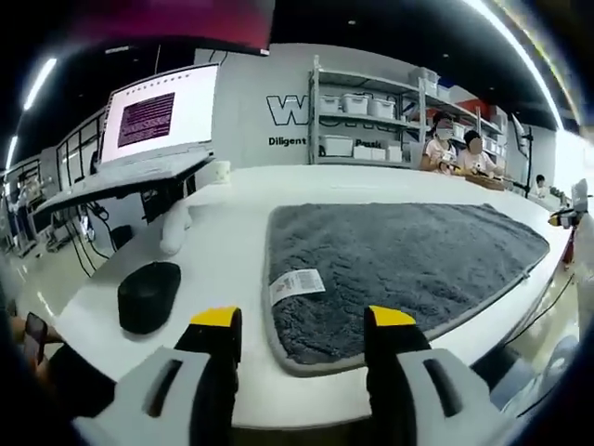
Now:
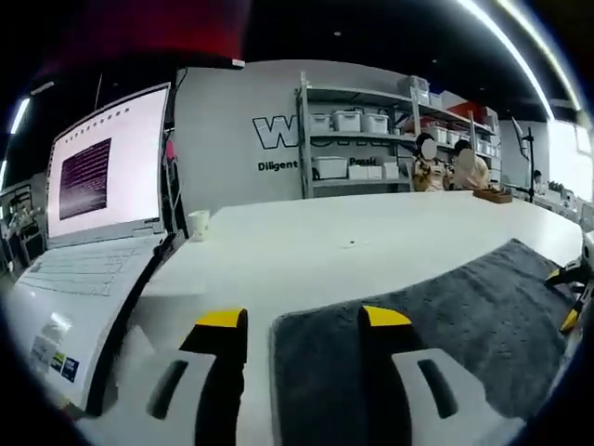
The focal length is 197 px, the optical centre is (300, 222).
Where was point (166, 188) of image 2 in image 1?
hidden
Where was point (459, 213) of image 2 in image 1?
[450, 189]
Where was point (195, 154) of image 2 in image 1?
hidden
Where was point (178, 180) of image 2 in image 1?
hidden
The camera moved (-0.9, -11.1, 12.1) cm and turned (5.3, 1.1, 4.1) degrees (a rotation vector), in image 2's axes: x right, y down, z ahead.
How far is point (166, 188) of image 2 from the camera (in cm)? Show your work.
In image 1: hidden, so can't triangulate
Depth ~ 217.8 cm
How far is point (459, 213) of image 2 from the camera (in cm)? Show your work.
In image 1: (450, 189)
Lens distortion: too large to triangulate
Depth ~ 74.3 cm
